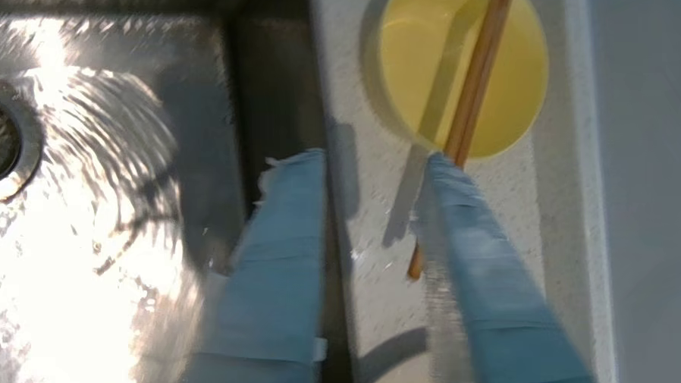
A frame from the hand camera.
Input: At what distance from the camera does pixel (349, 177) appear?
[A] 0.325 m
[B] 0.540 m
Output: [A]
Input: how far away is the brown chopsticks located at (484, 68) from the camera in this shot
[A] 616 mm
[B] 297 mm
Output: [B]
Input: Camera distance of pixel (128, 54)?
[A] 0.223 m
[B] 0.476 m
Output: [B]
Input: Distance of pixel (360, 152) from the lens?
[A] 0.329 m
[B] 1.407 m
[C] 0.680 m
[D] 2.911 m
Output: [A]
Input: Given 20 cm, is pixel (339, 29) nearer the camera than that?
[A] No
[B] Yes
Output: [A]
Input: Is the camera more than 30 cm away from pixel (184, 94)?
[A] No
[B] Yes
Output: [B]
